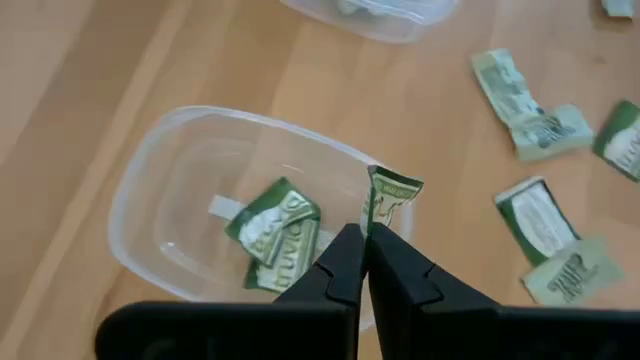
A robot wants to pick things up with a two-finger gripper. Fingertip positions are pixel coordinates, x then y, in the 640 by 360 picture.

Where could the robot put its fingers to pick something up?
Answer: [[145, 136], [189, 186]]

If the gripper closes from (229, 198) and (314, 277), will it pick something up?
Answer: Yes

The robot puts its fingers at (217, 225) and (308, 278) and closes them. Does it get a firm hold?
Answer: Yes

